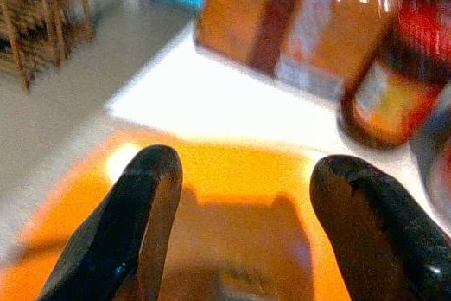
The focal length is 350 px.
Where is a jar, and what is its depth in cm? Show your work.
Position in the image: (428, 49)
Endpoints: (375, 57), (436, 98)
Size in the image = √((436 − 375)² + (98 − 57)²) = 73 px
True size ≈ 5.1 cm
Distance = focal length × true size ÷ size in the image = 350 × 5.1 ÷ 73 = 24.5 cm
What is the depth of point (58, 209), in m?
0.149
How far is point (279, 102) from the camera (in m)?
0.328
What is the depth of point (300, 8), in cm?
28.1
